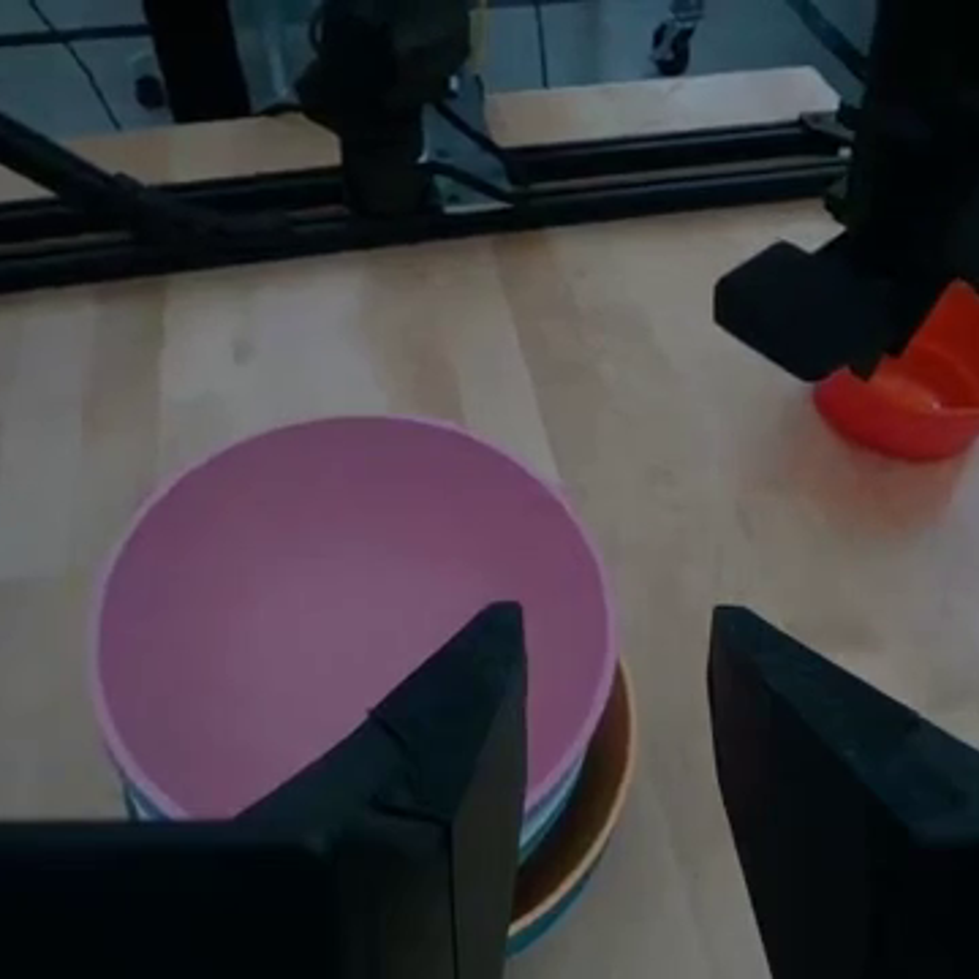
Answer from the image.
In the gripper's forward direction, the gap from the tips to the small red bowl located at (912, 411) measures 36 cm.
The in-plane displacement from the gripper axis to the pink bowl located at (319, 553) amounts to 8 cm left and 7 cm down.
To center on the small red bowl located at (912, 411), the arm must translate right.
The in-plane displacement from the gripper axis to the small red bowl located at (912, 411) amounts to 19 cm right and 7 cm down.
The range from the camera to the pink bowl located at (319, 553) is 31 cm.
